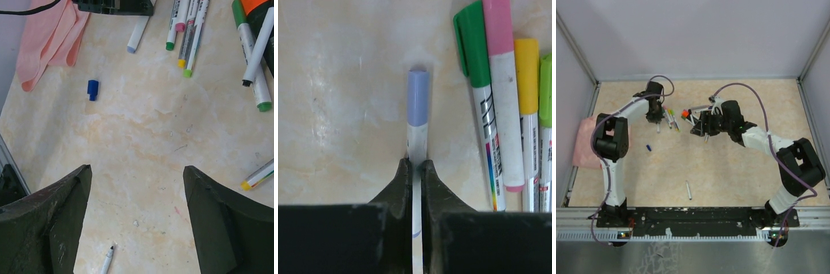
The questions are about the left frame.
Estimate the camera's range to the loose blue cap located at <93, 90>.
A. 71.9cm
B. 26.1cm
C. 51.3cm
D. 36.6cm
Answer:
D
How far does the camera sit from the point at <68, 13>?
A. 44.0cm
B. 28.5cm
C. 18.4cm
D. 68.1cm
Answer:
A
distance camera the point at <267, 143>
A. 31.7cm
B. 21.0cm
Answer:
B
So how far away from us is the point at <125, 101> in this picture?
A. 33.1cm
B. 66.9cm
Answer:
A
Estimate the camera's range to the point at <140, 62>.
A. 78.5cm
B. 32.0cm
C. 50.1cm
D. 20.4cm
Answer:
B
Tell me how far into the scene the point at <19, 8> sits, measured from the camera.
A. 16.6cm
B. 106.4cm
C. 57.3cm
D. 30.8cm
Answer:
C
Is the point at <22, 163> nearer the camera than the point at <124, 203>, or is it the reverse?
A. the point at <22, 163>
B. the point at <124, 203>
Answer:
B
